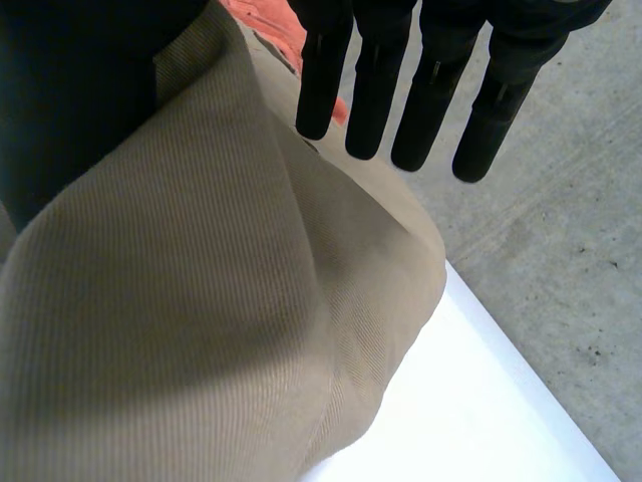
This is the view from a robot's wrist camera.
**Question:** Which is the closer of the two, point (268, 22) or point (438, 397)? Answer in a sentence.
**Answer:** Between point (268, 22) and point (438, 397), the lens is nearest to point (438, 397).

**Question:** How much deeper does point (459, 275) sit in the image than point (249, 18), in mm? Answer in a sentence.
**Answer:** Along the optical axis, point (459, 275) is offset behind point (249, 18) by 209 mm.

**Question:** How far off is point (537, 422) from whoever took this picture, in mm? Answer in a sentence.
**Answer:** Measured from the camera, point (537, 422) is 369 mm away.

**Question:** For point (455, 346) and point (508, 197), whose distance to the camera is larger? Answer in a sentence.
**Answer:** In terms of distance to the camera, between point (455, 346) and point (508, 197) the larger belongs to point (508, 197).

